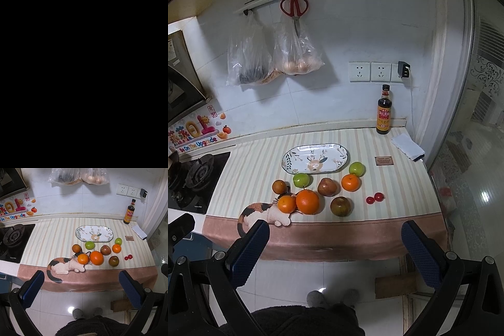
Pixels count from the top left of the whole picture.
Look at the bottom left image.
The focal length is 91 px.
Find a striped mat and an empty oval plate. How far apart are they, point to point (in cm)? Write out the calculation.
Striped mat: pixel (54, 235), depth ≈ 66.3 cm
Empty oval plate: pixel (80, 232), depth ≈ 66.6 cm
Gap across the image ≈ 20.2 cm
Depth gap = 66.6 - 66.3 = 0.3 cm
Distance = √(gap across the image² + depth gap²) = √(20.2² + 0.3²) = 20.2 cm
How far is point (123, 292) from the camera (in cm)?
106.4
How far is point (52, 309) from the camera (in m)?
0.93
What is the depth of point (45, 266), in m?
0.52
